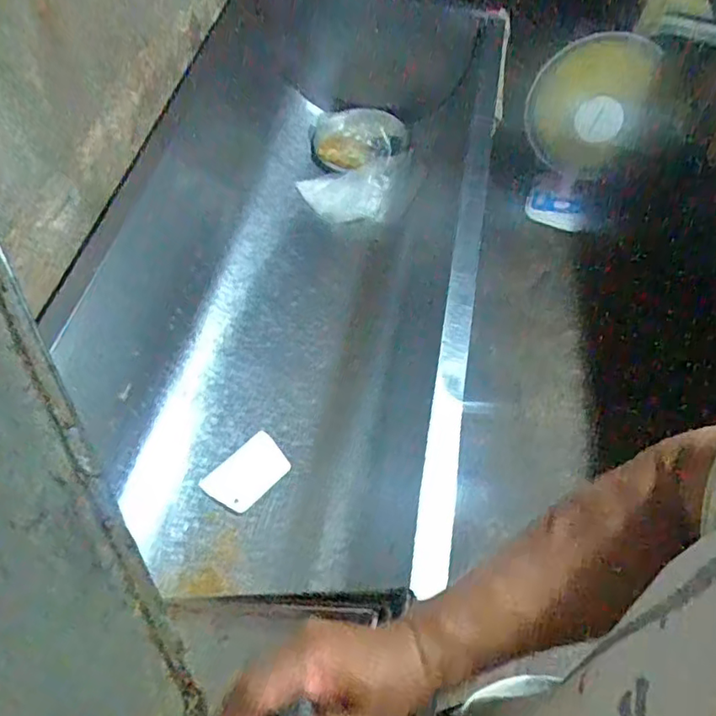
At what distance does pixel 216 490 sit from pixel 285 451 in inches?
4.90

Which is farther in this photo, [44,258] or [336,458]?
[336,458]

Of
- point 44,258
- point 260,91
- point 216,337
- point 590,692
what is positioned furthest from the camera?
point 260,91

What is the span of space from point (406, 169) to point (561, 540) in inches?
38.84

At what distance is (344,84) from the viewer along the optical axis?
116.9cm

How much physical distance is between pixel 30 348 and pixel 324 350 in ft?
2.155

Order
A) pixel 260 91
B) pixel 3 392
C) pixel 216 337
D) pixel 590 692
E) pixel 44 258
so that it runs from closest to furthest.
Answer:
pixel 590 692 → pixel 3 392 → pixel 44 258 → pixel 216 337 → pixel 260 91

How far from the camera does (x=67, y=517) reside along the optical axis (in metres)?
0.382

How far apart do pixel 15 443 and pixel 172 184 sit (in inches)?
29.38

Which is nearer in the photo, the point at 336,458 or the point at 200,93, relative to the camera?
the point at 336,458

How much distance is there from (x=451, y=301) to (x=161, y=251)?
523 millimetres

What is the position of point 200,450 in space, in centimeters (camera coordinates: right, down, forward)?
(-24.9, 14.5, 92.3)

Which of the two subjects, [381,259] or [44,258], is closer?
[44,258]

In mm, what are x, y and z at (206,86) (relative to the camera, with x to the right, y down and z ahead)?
(-288, -518, 1116)

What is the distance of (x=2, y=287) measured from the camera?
39.8 centimetres

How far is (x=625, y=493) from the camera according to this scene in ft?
1.236

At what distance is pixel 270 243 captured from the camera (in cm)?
115.6

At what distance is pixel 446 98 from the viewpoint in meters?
0.792

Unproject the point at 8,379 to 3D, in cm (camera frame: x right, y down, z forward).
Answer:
(-22.8, 1.4, 38.2)

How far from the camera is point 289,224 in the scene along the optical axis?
3.867 ft

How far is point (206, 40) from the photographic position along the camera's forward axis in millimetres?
1083

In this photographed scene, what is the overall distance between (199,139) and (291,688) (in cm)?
102.1

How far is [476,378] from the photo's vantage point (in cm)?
65.5
